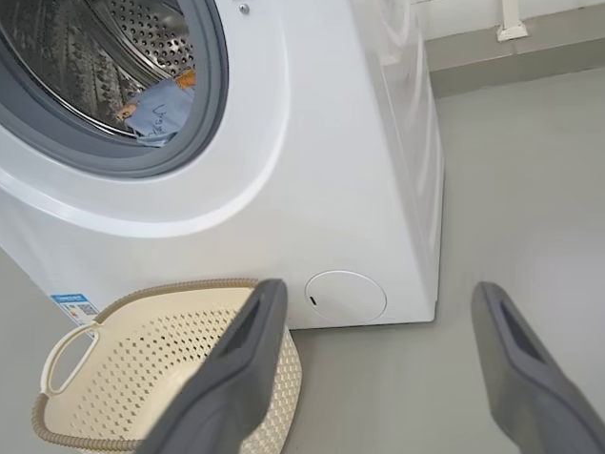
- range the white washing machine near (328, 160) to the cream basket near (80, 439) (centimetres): 36.7
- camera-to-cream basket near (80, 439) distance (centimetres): 48.8
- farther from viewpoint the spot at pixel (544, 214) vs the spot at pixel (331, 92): spot at pixel (544, 214)
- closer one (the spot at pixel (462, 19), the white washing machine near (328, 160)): white washing machine near (328, 160)
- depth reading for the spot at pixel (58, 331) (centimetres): 90.2
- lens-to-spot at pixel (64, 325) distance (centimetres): 91.2
